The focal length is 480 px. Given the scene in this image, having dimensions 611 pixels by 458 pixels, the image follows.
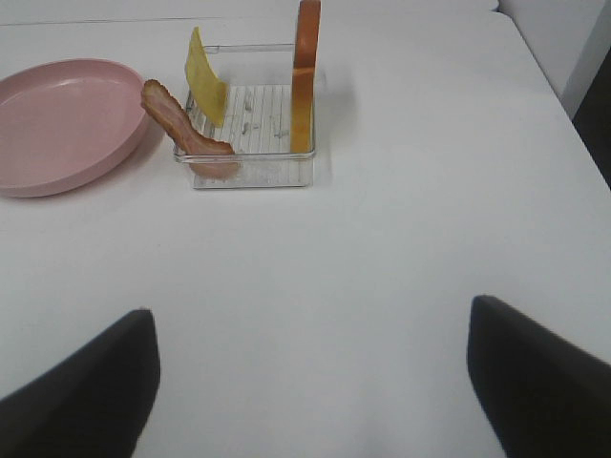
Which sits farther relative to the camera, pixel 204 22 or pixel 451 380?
pixel 204 22

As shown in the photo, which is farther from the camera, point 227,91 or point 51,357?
point 227,91

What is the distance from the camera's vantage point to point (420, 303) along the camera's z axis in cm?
38.6

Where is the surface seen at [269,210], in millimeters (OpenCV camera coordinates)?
(-34, -1, 457)

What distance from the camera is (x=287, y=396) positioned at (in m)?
0.34

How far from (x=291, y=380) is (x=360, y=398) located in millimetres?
51

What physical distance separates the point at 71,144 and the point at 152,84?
15.2cm

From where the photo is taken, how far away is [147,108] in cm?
42.3

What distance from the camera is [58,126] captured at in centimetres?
53.8

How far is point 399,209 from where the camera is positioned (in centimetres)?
45.2

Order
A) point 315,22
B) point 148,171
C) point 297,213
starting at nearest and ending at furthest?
point 315,22 < point 297,213 < point 148,171

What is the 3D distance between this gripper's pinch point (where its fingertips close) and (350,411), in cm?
24.1

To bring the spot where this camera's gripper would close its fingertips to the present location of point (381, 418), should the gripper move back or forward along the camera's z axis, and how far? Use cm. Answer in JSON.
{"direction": "forward", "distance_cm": 21.0}

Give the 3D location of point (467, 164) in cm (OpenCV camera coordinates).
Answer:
(16.5, -4.8, 48.7)

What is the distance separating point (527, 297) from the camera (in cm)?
38.7

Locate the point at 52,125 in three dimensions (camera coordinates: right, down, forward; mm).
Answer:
(-283, -96, 539)

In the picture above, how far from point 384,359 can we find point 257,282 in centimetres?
12.1

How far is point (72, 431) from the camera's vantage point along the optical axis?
3.10 inches

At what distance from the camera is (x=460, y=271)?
405mm

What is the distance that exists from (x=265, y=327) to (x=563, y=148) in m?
0.36

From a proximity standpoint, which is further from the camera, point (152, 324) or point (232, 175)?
point (232, 175)

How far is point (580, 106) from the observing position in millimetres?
560

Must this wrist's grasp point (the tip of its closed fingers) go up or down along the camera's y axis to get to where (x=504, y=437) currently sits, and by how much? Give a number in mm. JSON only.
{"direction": "down", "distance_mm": 18}

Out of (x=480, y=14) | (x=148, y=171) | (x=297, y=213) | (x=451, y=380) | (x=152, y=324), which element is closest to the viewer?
(x=152, y=324)

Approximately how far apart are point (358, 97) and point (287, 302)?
28.3 cm

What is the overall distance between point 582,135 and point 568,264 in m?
0.25

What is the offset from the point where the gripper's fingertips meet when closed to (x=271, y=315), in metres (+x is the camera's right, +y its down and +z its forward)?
(-0.027, 0.053, 0.264)
